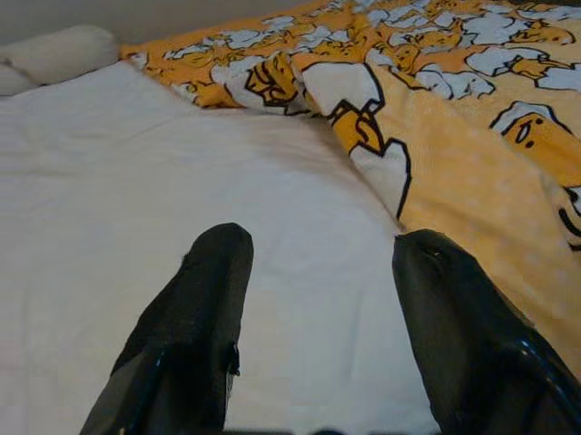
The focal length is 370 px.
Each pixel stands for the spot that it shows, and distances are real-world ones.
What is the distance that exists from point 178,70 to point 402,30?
21.86 inches

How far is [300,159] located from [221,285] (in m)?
0.457

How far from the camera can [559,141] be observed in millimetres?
433

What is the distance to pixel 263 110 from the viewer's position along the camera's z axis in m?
0.648

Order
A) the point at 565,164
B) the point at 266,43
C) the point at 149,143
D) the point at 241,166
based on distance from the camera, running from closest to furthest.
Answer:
1. the point at 565,164
2. the point at 241,166
3. the point at 149,143
4. the point at 266,43

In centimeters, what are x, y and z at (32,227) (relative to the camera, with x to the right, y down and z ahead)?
(-33.5, 1.1, 47.4)

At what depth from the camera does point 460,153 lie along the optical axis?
0.370 metres

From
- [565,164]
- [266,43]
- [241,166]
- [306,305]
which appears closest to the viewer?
[306,305]

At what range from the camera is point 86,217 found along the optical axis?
0.476 meters

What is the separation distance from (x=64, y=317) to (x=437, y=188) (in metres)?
0.378

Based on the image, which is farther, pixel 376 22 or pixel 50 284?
pixel 376 22

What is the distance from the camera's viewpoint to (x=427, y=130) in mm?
402

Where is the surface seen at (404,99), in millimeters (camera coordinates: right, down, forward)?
(129, -138, 428)

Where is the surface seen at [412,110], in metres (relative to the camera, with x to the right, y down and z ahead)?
(0.136, -0.124, 0.421)

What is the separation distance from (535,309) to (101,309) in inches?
15.19

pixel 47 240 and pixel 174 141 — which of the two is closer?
pixel 47 240

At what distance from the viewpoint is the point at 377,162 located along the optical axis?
41.0 cm

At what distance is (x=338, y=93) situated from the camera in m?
0.455

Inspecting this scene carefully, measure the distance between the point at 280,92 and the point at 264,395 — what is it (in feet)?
1.565

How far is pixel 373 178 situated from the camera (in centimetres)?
41.1

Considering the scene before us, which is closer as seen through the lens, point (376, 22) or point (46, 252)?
point (46, 252)

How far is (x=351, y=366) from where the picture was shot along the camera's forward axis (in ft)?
0.963

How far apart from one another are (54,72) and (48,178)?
0.582 m
